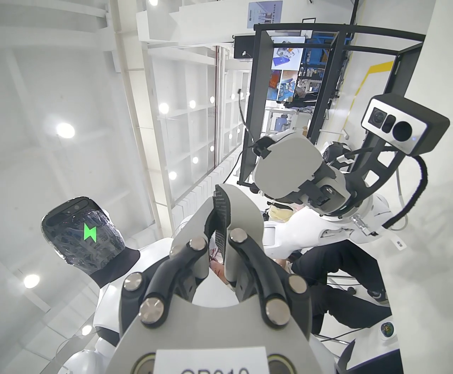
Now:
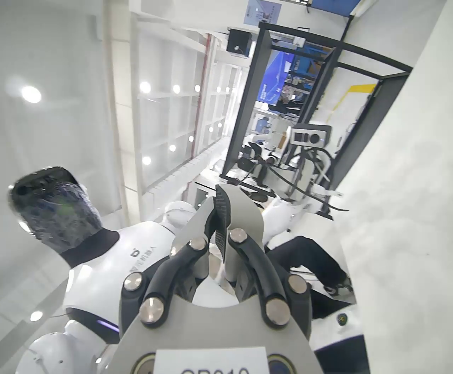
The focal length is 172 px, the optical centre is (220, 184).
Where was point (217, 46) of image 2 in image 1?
[226, 56]
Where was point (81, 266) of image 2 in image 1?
[108, 286]
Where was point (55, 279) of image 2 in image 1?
hidden
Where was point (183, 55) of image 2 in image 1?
[194, 71]
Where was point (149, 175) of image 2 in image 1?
[176, 189]
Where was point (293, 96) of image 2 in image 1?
[310, 88]
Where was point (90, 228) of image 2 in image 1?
[113, 250]
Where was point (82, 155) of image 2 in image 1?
[115, 178]
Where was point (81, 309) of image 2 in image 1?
[106, 328]
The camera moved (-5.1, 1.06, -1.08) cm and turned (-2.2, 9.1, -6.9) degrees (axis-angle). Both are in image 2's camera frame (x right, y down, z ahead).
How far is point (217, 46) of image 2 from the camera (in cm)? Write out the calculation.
Match in image 1: (226, 56)
Lens distortion: too large to triangulate
Depth ~ 397.4 cm
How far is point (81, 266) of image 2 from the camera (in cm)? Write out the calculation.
Match in image 1: (108, 286)
Lens distortion: too large to triangulate
Depth ~ 39.3 cm
